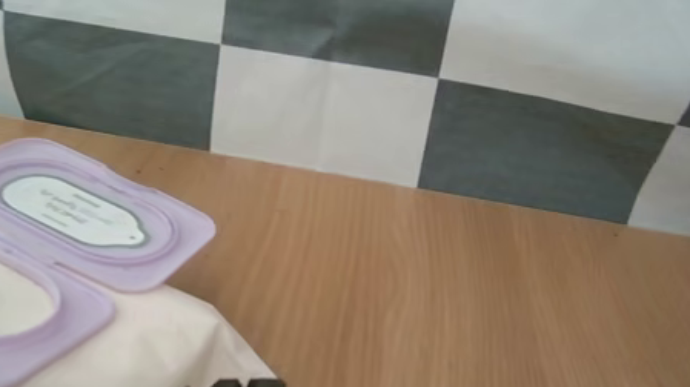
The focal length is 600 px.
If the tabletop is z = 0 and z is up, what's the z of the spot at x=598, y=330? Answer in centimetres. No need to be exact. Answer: roughly 0 cm
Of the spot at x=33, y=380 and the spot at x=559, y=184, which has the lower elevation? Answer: the spot at x=559, y=184
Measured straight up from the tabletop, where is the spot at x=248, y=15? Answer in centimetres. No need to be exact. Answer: roughly 10 cm
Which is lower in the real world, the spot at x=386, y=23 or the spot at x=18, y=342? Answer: the spot at x=18, y=342
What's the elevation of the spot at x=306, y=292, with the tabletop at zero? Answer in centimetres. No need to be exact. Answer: roughly 0 cm
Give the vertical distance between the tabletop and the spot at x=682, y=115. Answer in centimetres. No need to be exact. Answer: roughly 9 cm
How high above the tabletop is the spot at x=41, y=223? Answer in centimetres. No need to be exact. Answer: roughly 7 cm
